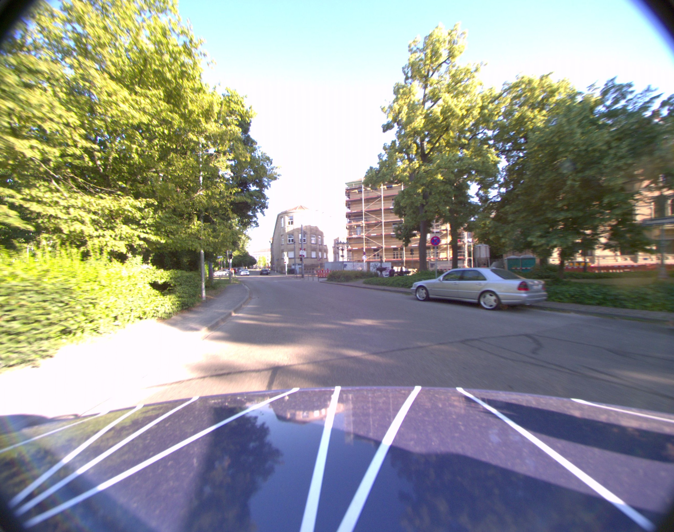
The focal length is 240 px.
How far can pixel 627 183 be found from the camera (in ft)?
23.7

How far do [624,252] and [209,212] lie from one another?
15977 mm

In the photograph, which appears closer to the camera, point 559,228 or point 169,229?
point 169,229

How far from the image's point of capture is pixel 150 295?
6478 mm

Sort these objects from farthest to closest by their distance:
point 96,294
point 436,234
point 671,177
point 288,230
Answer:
point 288,230 > point 436,234 > point 671,177 > point 96,294

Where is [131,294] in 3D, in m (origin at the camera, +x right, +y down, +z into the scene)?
(-5.03, 0.63, 5.74)

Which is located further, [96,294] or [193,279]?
[193,279]

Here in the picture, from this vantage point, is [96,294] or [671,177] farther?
[671,177]

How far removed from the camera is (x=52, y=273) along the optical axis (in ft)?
14.6

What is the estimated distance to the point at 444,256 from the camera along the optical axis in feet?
116

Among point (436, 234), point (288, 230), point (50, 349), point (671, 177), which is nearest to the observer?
point (50, 349)

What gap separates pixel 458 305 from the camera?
9.43 m

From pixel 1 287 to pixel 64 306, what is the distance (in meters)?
0.73

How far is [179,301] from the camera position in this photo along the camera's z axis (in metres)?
7.57

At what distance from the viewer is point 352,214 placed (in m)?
40.1

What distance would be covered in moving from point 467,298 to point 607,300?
13.5ft

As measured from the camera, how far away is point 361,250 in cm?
3981

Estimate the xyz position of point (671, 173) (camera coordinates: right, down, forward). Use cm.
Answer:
(960, -273, 682)

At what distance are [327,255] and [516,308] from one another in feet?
204

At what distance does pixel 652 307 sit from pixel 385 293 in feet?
32.5

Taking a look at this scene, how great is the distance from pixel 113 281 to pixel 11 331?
2226 millimetres

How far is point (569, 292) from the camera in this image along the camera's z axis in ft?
28.5

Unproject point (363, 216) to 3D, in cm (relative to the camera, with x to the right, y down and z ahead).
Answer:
(422, -875, 3954)
